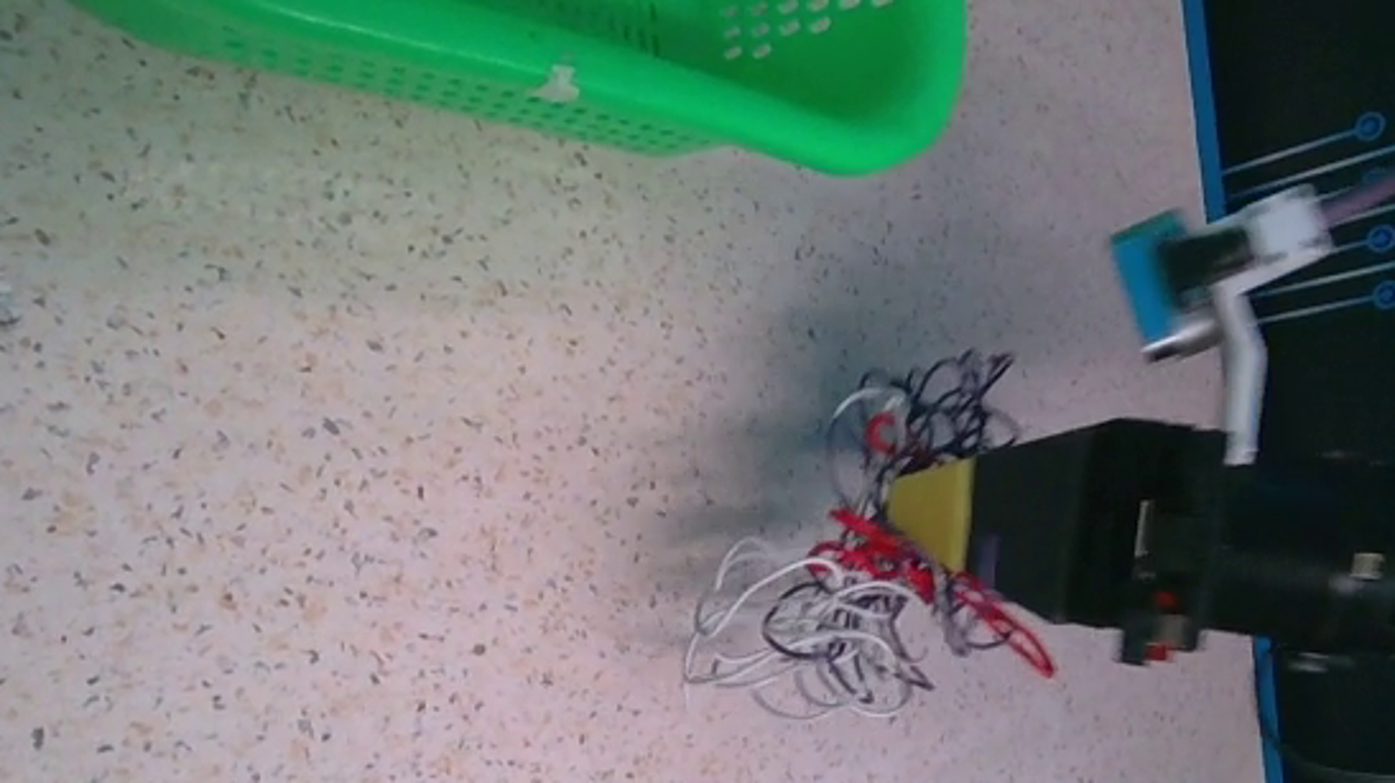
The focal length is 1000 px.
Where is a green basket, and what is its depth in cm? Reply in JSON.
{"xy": [799, 39], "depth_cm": 32.9}
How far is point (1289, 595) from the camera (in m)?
0.276
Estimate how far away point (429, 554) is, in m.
0.280
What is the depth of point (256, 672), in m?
0.247
